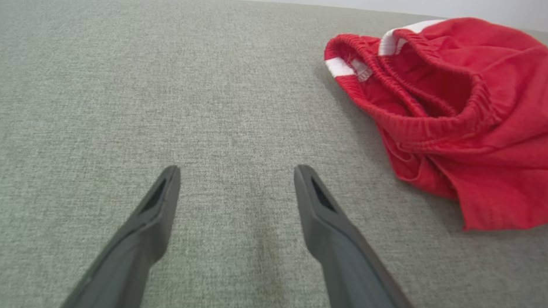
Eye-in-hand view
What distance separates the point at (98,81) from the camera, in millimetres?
It's about 176 mm away.

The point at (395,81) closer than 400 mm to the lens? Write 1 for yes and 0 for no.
1

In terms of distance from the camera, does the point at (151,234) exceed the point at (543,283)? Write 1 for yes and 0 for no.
0

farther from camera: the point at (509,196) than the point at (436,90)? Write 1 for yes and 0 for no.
0

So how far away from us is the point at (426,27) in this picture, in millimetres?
Estimated at 196 mm.

